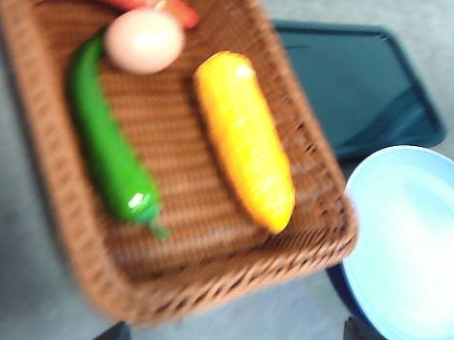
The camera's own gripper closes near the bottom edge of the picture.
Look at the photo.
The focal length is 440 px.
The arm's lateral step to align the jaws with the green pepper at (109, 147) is eight centimetres to the left.
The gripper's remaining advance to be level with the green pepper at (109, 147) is eighteen centimetres.
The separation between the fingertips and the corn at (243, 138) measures twenty-one centimetres.
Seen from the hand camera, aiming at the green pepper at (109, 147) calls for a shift up.
